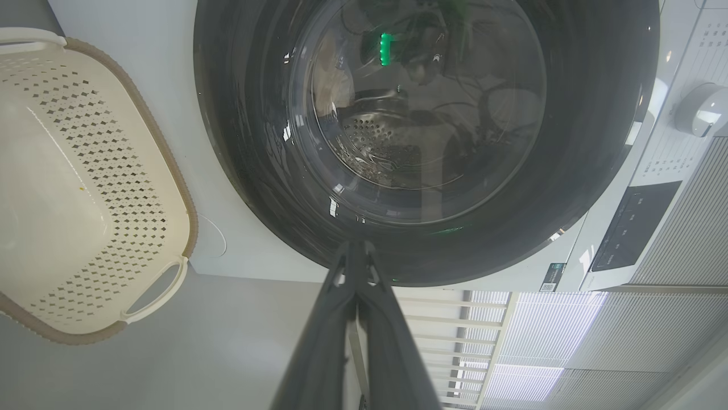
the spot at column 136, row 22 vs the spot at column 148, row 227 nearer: The spot at column 136, row 22
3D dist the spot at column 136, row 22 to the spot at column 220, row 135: 16.4 centimeters
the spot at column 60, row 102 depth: 32.7 centimeters
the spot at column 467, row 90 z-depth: 30.2 centimeters
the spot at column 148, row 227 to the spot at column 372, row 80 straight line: 38.8 centimeters
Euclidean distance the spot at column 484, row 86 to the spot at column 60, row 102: 50.8 centimeters
